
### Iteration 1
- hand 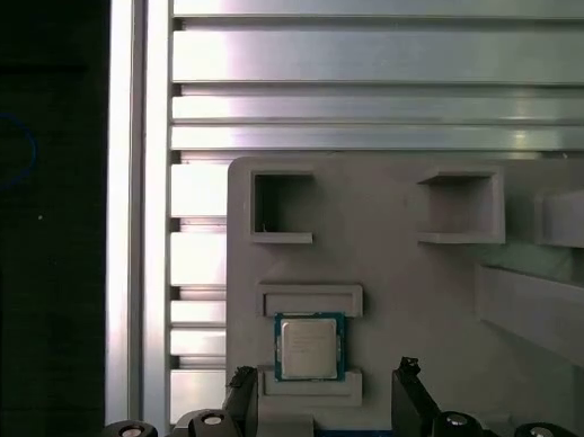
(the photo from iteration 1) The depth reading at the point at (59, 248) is 1.128 m.

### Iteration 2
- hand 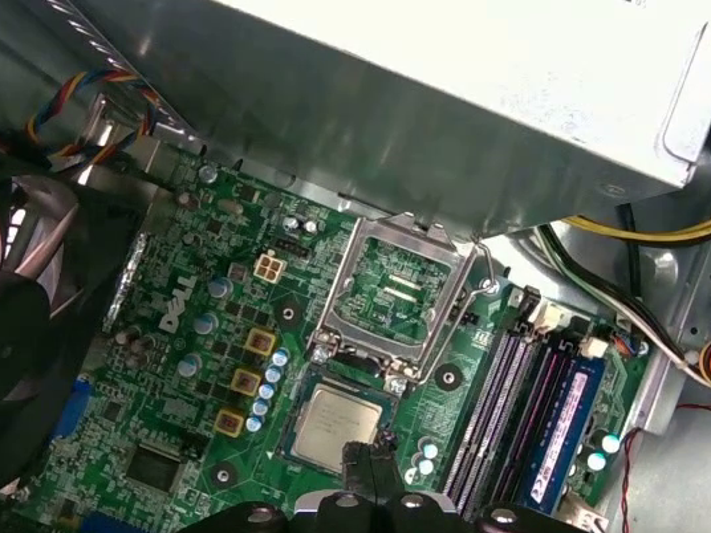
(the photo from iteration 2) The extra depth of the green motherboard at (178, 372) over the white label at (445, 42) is 0.126 m.
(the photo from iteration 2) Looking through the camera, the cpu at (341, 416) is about 0.223 m away.
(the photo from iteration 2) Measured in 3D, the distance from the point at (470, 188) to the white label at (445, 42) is 0.061 m.
